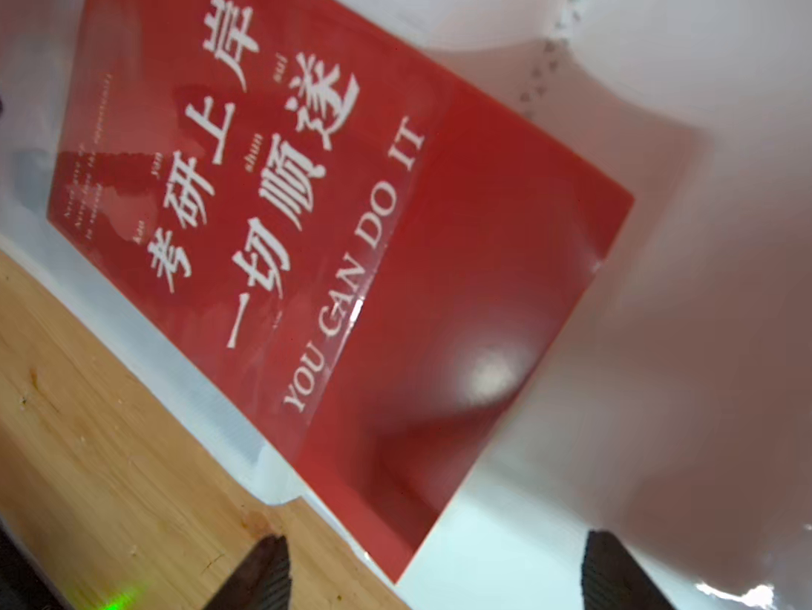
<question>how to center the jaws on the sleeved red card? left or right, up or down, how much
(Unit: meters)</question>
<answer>Left: 0.020 m, up: 0.047 m</answer>
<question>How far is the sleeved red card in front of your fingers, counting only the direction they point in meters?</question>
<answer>0.040 m</answer>
